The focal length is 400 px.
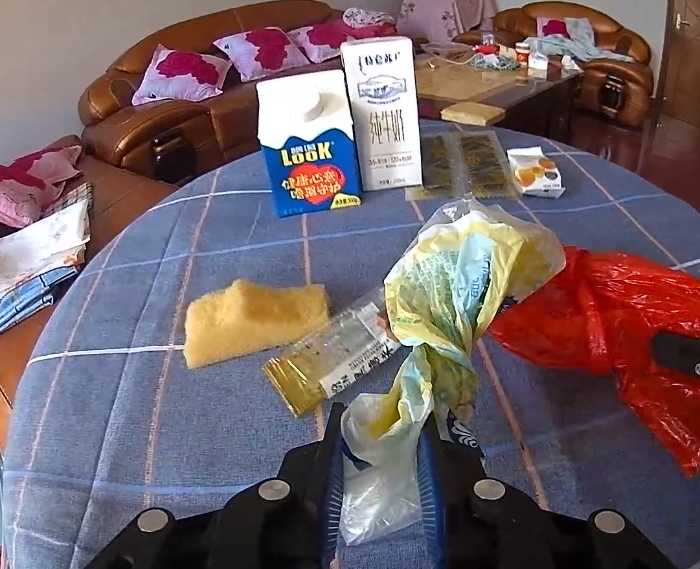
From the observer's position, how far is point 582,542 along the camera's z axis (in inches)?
2.21

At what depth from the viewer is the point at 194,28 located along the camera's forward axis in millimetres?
1996

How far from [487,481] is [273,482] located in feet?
0.151

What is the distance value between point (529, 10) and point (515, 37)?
34.4 cm

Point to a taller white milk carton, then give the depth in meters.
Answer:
[384,118], 0.304 meters

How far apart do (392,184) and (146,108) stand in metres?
1.801

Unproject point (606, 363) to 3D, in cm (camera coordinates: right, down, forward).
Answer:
(11.0, 3.2, 14.4)

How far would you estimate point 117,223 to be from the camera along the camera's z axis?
2.793 feet

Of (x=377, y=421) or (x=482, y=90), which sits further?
(x=482, y=90)

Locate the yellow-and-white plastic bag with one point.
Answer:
[457, 293]

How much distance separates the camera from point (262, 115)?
0.288 m

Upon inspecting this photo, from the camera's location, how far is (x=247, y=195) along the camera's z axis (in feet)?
1.183

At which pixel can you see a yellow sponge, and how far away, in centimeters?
(256,322), 20.5 centimeters

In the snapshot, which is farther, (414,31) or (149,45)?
(414,31)

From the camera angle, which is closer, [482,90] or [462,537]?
[462,537]

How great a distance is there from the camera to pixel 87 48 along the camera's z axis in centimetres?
171.5

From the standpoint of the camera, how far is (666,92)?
2.508 meters

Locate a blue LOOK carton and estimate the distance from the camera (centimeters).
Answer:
(311,150), 29.7 centimeters

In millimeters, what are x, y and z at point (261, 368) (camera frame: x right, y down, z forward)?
(-49, 45, 212)

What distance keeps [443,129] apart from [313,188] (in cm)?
19.5

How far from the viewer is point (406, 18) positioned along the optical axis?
3.138m

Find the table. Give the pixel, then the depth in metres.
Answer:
(133,409), 0.193 metres
